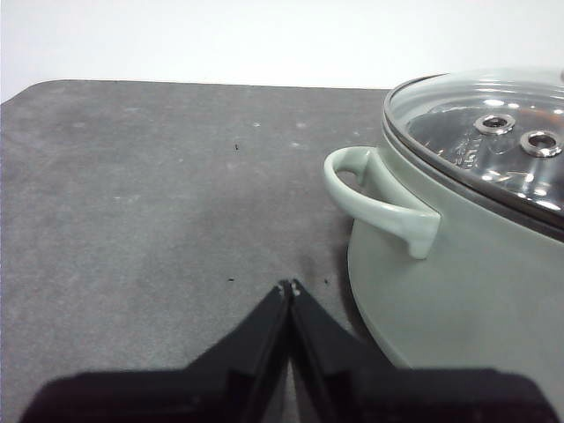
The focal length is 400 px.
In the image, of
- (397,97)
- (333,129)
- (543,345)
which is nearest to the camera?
(543,345)

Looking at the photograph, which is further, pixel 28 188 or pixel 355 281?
pixel 28 188

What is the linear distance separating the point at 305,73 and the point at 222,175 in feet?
1.212

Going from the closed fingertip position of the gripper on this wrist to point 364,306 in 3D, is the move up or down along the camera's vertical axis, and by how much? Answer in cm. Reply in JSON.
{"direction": "down", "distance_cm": 3.1}

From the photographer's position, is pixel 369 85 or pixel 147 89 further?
pixel 369 85

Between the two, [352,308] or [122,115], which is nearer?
[352,308]

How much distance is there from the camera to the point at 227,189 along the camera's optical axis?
42.7 cm

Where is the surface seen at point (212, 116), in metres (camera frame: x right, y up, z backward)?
(-0.114, 0.143, -0.599)

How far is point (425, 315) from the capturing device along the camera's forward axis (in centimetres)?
20.1

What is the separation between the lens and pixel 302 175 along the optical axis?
1.508 ft

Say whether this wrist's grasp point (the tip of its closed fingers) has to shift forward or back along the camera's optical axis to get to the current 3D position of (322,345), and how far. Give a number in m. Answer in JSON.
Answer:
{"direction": "back", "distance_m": 0.045}

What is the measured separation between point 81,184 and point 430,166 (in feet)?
1.206

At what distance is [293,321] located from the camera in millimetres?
105

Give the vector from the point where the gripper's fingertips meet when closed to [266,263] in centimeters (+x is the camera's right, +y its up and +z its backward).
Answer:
(-1.8, -1.6, -19.8)

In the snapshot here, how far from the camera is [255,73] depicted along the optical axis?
729mm

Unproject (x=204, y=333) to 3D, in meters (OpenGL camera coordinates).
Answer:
(-0.057, -0.082, -0.269)

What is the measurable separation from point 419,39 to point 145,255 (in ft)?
2.022

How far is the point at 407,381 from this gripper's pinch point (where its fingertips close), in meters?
0.079

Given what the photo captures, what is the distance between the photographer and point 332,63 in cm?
72.6

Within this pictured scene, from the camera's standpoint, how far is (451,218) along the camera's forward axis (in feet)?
0.561

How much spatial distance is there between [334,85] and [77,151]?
0.459 m

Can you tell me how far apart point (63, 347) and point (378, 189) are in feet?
0.717

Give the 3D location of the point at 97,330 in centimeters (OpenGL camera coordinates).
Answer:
(-12.7, -7.9, -26.6)

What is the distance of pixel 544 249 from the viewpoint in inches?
5.81

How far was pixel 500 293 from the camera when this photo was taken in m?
0.167

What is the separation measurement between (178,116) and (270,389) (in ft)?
1.818

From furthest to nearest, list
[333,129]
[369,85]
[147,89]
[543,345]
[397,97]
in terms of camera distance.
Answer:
[369,85], [147,89], [333,129], [397,97], [543,345]
